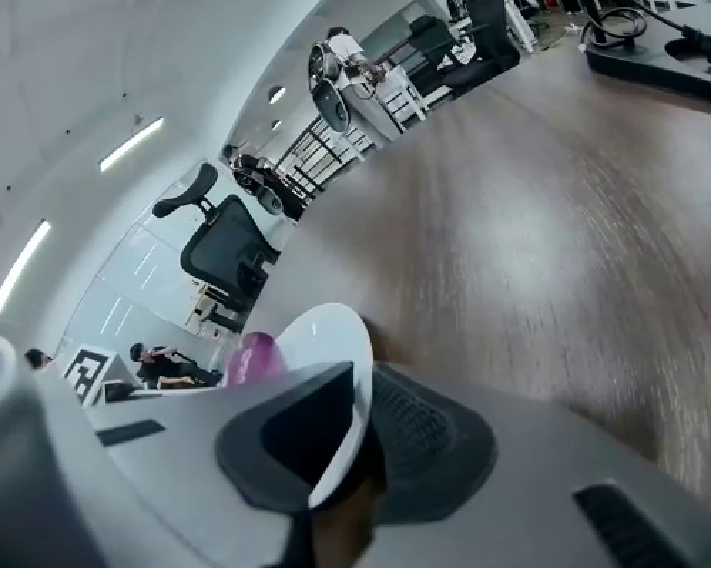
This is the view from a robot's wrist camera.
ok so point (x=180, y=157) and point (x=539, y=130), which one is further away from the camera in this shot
point (x=180, y=157)

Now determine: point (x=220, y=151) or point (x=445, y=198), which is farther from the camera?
point (x=220, y=151)

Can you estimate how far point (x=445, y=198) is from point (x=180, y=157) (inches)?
216 in

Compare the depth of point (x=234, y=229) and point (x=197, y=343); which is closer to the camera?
point (x=234, y=229)

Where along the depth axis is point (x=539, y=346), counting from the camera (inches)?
3 in

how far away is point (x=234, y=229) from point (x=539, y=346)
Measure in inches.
51 in

